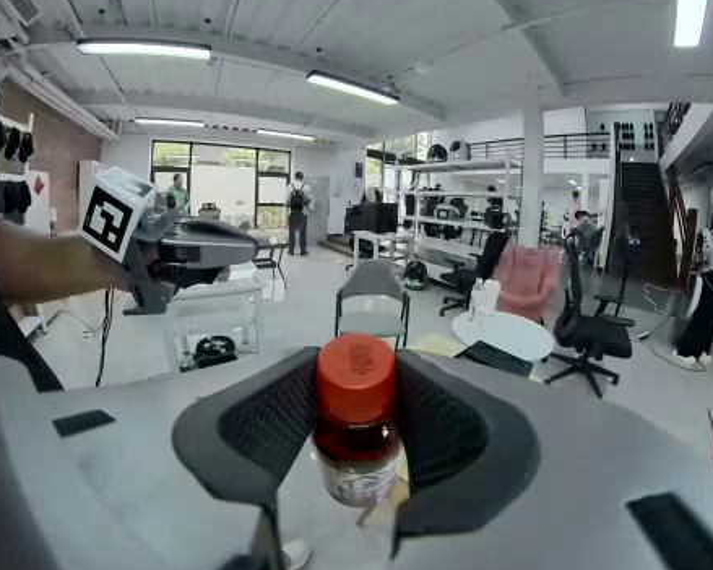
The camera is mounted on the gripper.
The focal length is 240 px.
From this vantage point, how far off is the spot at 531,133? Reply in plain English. Close to 2.37 m.
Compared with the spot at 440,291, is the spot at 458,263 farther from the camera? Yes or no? no
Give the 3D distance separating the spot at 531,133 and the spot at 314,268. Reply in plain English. Estimated: 4.04 m.
